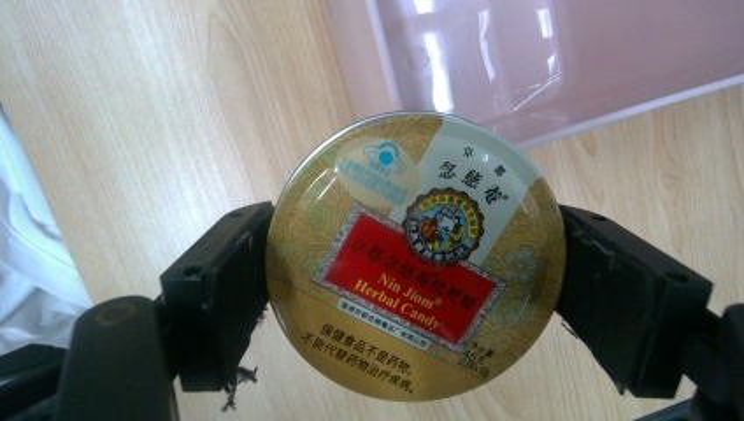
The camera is 24.9 cm above the work surface.
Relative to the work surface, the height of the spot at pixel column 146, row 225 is 0.0 cm.
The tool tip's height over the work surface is 14.1 cm.
